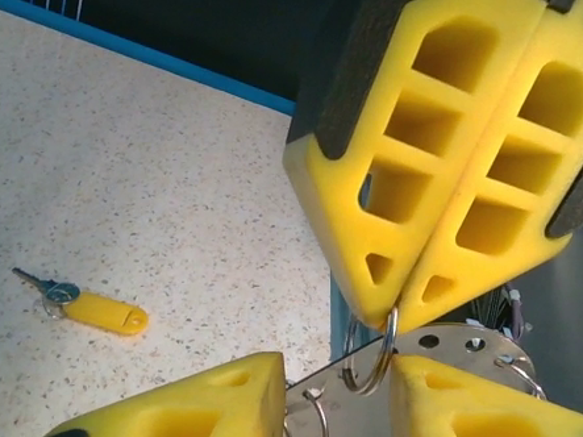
Across the image, toward the yellow key at [104, 312], which way does the flat grey metal plate at [355, 431] need to go? Left or right?
Answer: Left
Which is true of the yellow key at [104, 312] compared with the flat grey metal plate at [355, 431]: it is farther from the camera, or it is closer to the camera?
Answer: Farther
